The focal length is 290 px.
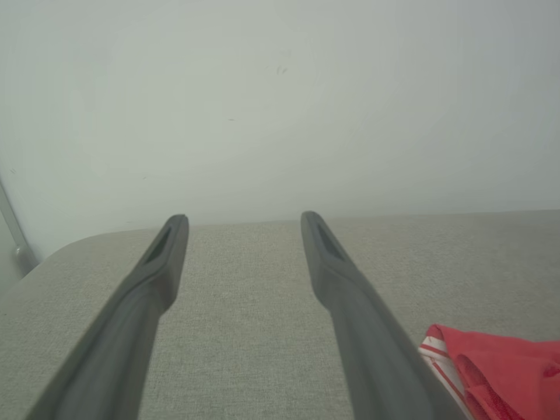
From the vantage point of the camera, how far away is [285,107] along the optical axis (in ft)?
1.941

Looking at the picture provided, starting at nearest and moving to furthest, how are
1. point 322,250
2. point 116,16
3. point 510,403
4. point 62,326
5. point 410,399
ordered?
point 410,399 < point 322,250 < point 510,403 < point 62,326 < point 116,16

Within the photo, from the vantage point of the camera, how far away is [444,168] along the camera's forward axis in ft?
2.250

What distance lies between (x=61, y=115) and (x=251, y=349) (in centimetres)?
62.1

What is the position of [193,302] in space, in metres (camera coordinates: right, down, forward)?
(-0.097, 0.104, 0.318)

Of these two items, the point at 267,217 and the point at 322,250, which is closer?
the point at 322,250

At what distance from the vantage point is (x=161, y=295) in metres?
0.079

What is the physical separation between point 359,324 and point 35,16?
0.742 m

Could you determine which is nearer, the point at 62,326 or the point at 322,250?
the point at 322,250

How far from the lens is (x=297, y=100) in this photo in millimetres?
589

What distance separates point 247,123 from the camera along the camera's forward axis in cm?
60.0

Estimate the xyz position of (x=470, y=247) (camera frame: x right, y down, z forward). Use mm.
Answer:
(263, 52, 411)

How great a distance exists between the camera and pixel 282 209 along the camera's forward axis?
69.3 centimetres

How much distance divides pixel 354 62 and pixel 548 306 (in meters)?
0.491

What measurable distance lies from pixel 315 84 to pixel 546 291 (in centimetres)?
48.3

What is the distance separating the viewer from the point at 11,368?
9.68 inches

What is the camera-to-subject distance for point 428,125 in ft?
2.091

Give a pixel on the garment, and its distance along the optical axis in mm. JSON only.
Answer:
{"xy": [517, 361], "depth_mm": 216}
